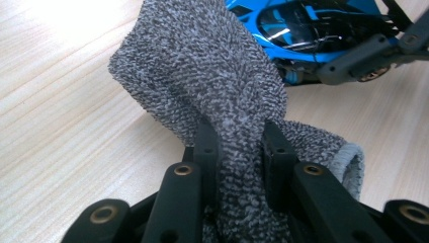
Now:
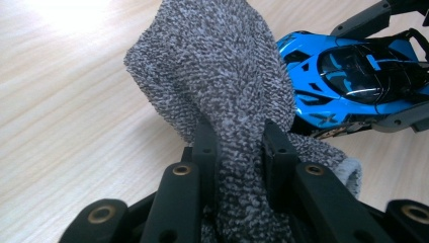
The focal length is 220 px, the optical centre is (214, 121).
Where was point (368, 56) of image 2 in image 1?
moved
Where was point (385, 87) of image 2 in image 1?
moved
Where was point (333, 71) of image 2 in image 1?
moved
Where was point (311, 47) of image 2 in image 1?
moved
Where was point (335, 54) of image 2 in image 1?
moved
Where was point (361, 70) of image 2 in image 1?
moved
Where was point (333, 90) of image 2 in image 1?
moved
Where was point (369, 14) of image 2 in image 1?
out of view
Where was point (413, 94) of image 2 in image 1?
moved
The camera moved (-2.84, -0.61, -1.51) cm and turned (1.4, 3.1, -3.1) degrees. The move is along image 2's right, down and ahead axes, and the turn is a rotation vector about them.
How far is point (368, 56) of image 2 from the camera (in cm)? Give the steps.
In image 1: it moved, so can't triangulate
Depth ≈ 14.1 cm
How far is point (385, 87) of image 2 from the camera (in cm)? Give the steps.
In image 1: it moved, so can't triangulate
Depth ≈ 13.5 cm
